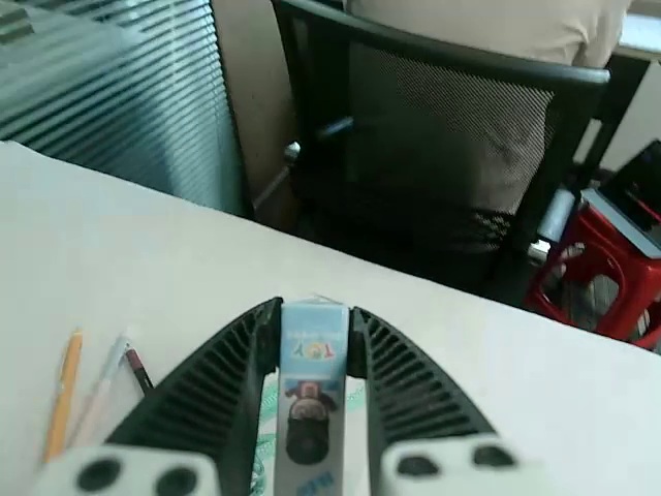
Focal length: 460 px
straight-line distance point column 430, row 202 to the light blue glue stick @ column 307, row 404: 71.0 centimetres.
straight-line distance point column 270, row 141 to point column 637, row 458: 119.3 centimetres.
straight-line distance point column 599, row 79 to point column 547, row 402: 35.8 centimetres.
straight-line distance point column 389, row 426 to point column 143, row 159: 108.5 centimetres.
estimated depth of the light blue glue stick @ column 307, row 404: 12.7 centimetres.
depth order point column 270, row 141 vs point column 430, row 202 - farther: Point column 270, row 141.
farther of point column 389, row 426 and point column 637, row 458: Point column 637, row 458.
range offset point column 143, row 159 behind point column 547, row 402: 58.8 centimetres.
